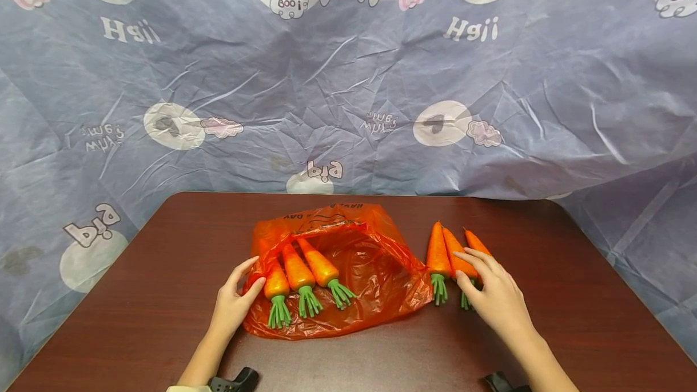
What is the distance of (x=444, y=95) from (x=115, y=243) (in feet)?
2.646

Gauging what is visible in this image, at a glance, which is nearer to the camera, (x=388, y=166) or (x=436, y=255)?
(x=436, y=255)

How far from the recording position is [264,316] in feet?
1.486

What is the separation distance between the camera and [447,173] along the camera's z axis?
0.720 meters

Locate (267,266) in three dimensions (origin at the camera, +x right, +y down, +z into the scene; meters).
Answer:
(-0.140, 0.135, 0.462)

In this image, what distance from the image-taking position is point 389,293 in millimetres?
494

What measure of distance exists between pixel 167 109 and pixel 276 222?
37.7 cm

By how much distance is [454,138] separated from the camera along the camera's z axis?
0.670m

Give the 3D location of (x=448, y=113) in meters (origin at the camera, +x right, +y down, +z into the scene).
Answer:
(0.227, -0.210, 0.624)

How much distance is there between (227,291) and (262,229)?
0.515 ft

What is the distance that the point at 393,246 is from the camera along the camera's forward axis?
472 millimetres

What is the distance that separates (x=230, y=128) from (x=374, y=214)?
407 mm

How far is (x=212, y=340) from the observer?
38.5cm

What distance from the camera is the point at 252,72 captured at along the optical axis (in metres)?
0.511

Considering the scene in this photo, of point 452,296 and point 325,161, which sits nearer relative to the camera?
point 452,296

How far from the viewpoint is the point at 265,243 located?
52.7 centimetres

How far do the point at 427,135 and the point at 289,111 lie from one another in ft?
1.106

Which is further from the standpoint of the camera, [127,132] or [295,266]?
[127,132]

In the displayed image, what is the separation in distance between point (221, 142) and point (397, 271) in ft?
1.734

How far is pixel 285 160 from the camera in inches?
27.74

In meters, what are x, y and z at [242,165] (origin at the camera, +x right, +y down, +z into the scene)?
(-0.283, -0.090, 0.712)
